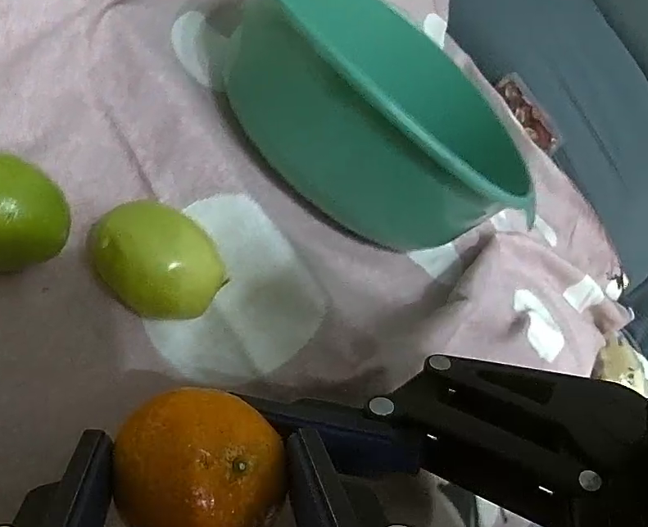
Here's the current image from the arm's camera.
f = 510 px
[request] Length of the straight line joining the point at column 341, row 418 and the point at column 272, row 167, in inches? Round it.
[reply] Looks like 6 in.
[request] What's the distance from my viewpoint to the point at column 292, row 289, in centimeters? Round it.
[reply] That's 17 cm.
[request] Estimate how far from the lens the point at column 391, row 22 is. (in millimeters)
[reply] Close to 345 mm.
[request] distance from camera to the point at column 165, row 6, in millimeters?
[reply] About 249 mm.
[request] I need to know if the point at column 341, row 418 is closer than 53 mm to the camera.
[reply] No.
